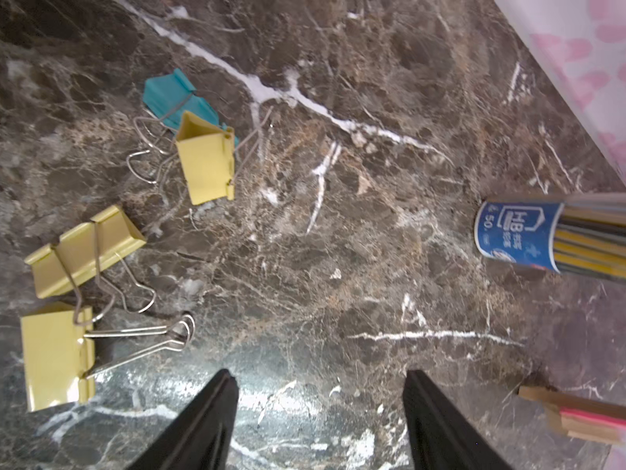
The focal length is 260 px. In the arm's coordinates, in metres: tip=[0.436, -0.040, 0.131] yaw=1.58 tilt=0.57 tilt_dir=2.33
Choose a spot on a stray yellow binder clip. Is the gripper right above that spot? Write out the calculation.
Stray yellow binder clip: at (61, 371)
Spot straight below the gripper: (256, 293)
Offset right in the picture ≈ -0.109 m
Offset up in the picture ≈ -0.023 m
Picture right, in the arm's axes = (cos(yaw), sin(yaw)) = (cos(1.58), sin(1.58)) = (-0.009, 1.000)
Picture up, in the arm's axes = (-sin(yaw), cos(yaw)) = (-1.000, -0.009)
Move = offset right × picture right + offset up × picture up = -0.109 × (-0.009, 1.000) + (-0.023) × (-1.000, -0.009) = (0.024, -0.109) m
Target = tip + move = (0.436, -0.040) + (0.024, -0.109) = (0.460, -0.149) m
Distance to move = √(0.024² + (-0.109)²) = 0.112 m
Lined up (within 0.02 m)? 0.112 ≥ 0.02, so no
